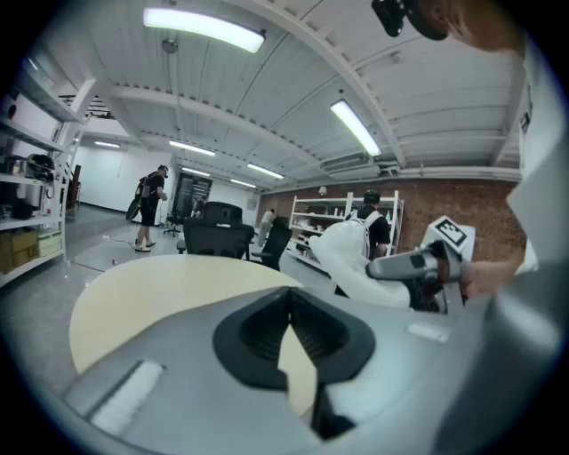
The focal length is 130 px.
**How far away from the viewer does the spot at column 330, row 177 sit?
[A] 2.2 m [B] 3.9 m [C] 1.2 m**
B

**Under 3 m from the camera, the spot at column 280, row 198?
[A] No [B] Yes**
A

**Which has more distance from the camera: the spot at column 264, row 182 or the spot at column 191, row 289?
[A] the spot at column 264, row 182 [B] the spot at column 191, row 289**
A

